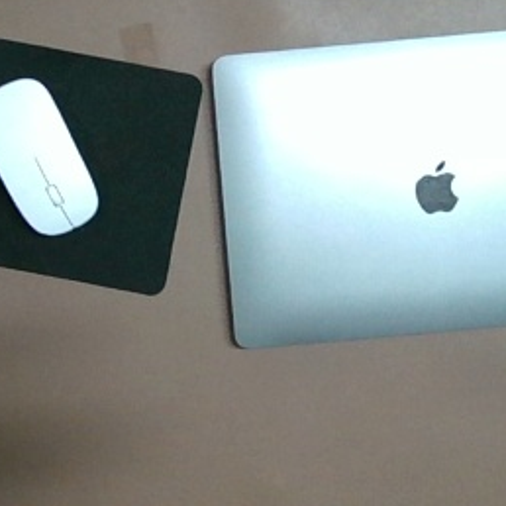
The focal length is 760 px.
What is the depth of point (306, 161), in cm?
53.9
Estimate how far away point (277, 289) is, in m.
0.551
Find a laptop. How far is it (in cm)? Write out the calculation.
Position in the image: (422, 183)
Edge pixels: (423, 40), (449, 331)
Apparent size = sqrt((449 - 423)**2 + (331 - 40)**2) = 292 px
Real size ~ 20.9 cm
Distance = focal length * real size / apparent size = 760 * 20.9 / 292 = 54.4 cm
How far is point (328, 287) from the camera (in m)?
0.549
